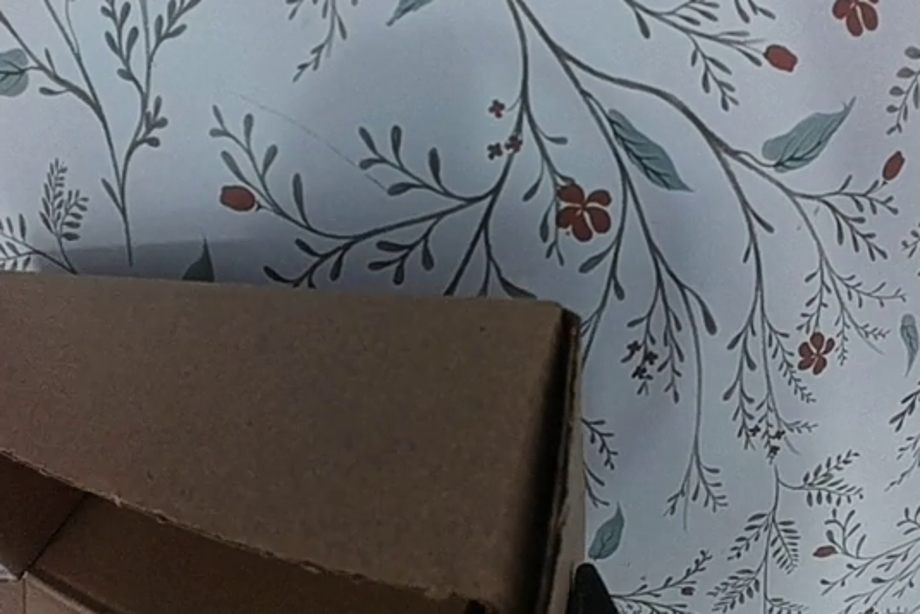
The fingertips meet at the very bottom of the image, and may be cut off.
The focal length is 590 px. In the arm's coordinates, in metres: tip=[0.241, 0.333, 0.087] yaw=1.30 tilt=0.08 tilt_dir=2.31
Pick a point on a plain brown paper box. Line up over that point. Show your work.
Plain brown paper box: at (255, 494)
Spot straight below the gripper: (522, 374)
Offset right in the image ≈ -0.032 m
Offset up in the image ≈ 0.040 m (measured in the arm's xy plane; from this camera angle, the point appears below the landing spot)
Image right, in the arm's axes = (cos(yaw), sin(yaw)) = (cos(1.30), sin(1.30)) = (0.267, 0.964)
Image up, in the arm's axes = (-sin(yaw), cos(yaw)) = (-0.964, 0.267)
Move = offset right × image right + offset up × image up = -0.032 × (0.267, 0.964) + 0.040 × (-0.964, 0.267) = (-0.047, -0.020) m
Target = tip + move = (0.241, 0.333) + (-0.047, -0.020) = (0.194, 0.313) m
Length of the move = √((-0.047)² + (-0.020)²) = 0.051 m
Lined up to begin with (within 0.02 m)? 0.051 ≥ 0.02, so no
